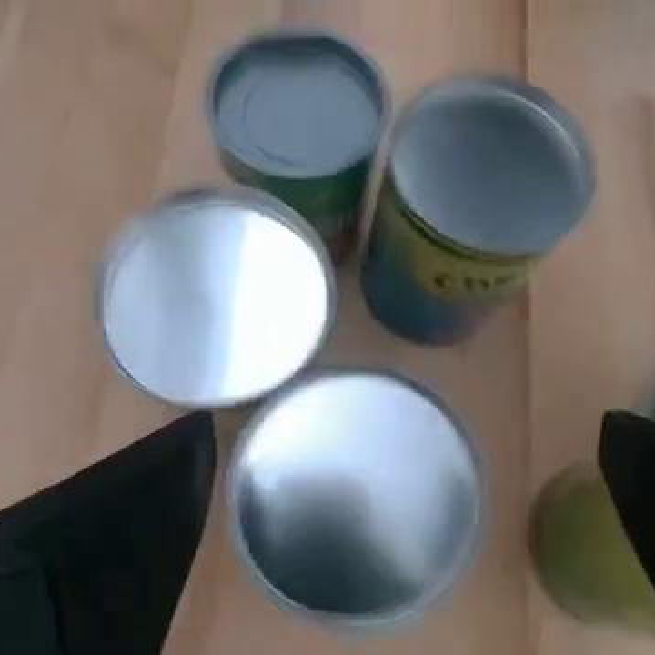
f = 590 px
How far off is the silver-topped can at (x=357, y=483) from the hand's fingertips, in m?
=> Approximately 0.047 meters.
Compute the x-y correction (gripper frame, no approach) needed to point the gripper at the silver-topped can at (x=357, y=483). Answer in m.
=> 0.012 meters left, then 0.033 meters down.
